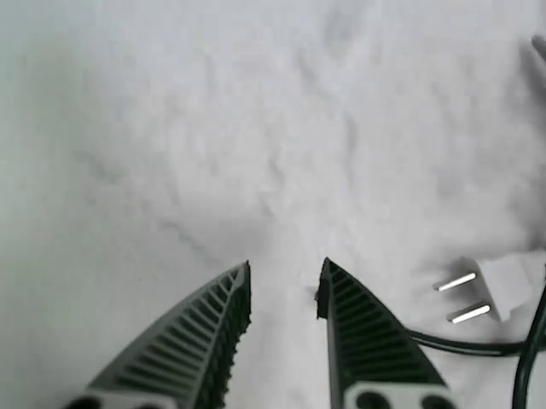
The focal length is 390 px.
Q: please estimate depth for pixel x=113, y=164
(in cm) Tell me briefly.
A: Maybe 14.7 cm.
Q: What's the z-distance of pixel x=68, y=306 from the camera? (in cm) Answer in a sentence.
A: Its depth is about 15.5 cm.
Q: What's the z-distance of pixel x=376, y=324 from the camera? (in cm) Tell me briefly.
A: Somewhere near 9.4 cm.
Q: Pixel x=59, y=297 farther than pixel x=480, y=164 by? (in cm) Answer in a sentence.
A: It's 2.5 cm farther away.
Q: What's the distance to pixel x=211, y=34 from the camera position? (in cm) Tell me briefly.
A: Roughly 13.7 cm from the viewpoint.
